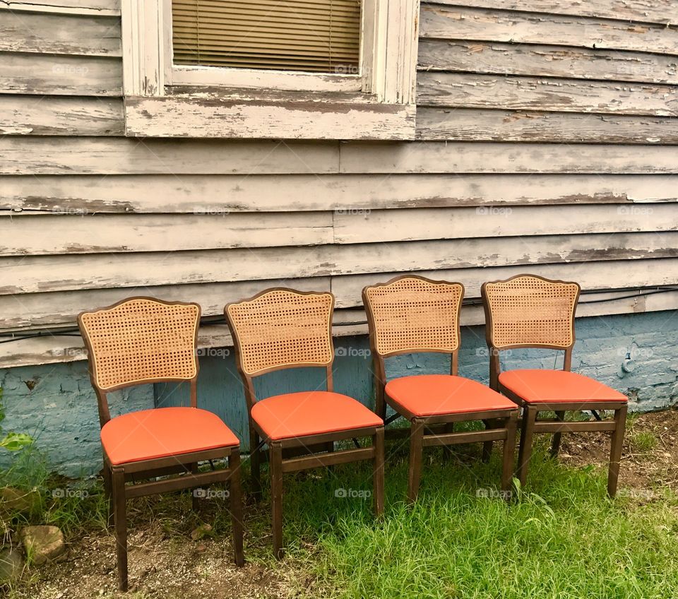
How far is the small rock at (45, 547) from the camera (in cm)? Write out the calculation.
Opposite edges: (21, 541), (64, 541)
Actual size ≈ 18.6 cm
Apparent size = 64 − 21 = 43 px
Focal length ≈ 670 px
Depth = focal length × actual size / apparent size = 670 × 18.6 / 43 = 289.8 cm
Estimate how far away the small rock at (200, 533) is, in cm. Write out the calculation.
Opposite edges: (190, 537), (211, 526)
Actual size ≈ 10.7 cm
Apparent size = √((211 − 190)² + (537 − 526)²) = 24 px
Depth = focal length × actual size / apparent size = 670 × 10.7 / 24 = 298.7 cm
